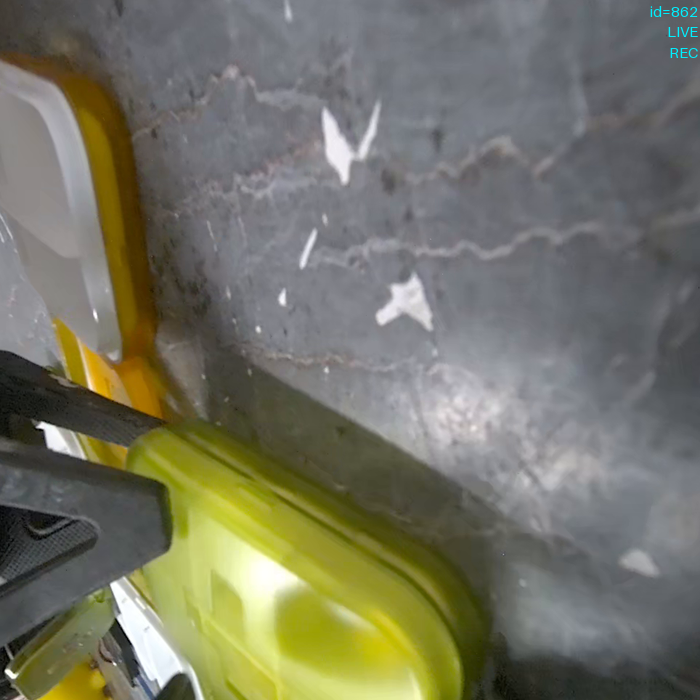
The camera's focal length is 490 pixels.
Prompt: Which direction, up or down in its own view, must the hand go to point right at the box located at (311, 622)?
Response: up

